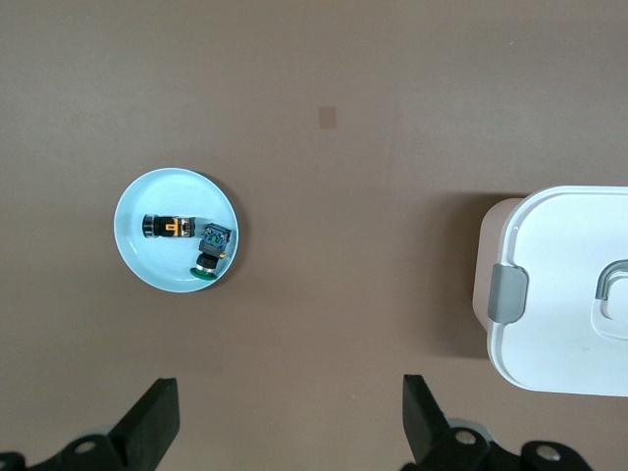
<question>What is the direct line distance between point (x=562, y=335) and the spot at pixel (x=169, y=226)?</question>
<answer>0.508 meters</answer>
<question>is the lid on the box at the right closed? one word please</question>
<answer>yes</answer>
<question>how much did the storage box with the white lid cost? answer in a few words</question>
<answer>can't tell from the photo</answer>
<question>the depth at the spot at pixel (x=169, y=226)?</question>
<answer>0.530 meters</answer>
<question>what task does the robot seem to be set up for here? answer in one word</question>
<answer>sorting</answer>
